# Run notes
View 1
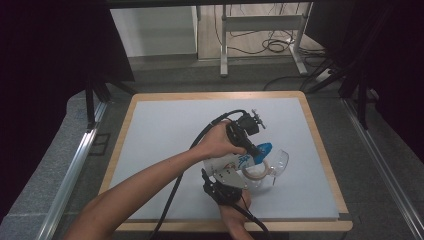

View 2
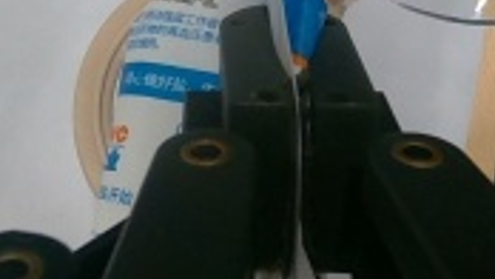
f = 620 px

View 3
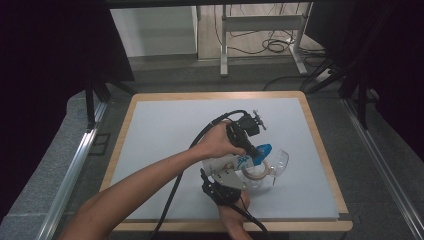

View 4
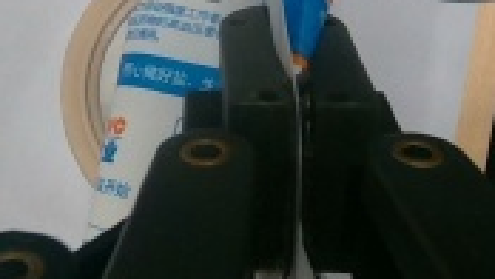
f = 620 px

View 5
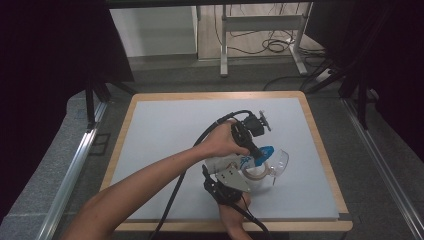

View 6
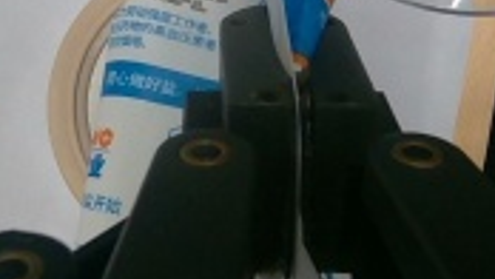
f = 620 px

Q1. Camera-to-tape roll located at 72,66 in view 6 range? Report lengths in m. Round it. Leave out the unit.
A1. 0.15

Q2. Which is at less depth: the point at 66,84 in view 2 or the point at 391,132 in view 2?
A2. point at 391,132 in view 2

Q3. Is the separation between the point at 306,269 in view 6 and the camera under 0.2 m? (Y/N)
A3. Y

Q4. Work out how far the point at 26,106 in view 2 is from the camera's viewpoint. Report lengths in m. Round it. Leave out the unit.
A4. 0.24

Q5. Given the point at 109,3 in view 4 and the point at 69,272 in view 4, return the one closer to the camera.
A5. point at 69,272 in view 4

